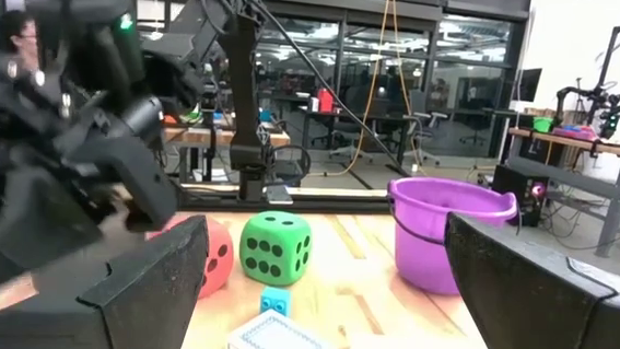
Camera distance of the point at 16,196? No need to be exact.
19 cm.
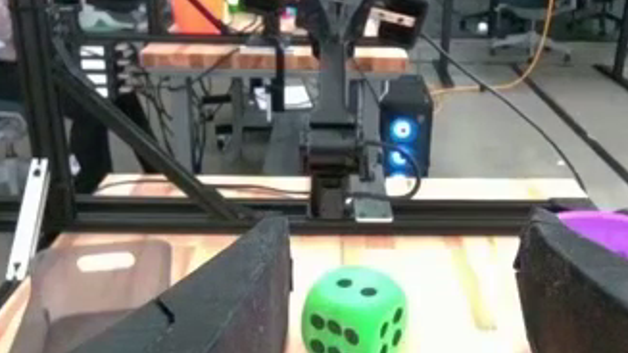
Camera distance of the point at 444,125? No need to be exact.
333 cm.
